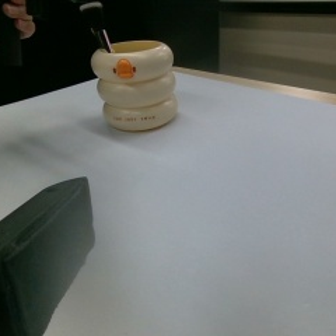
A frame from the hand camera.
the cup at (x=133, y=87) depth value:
14in
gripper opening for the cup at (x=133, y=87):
4in
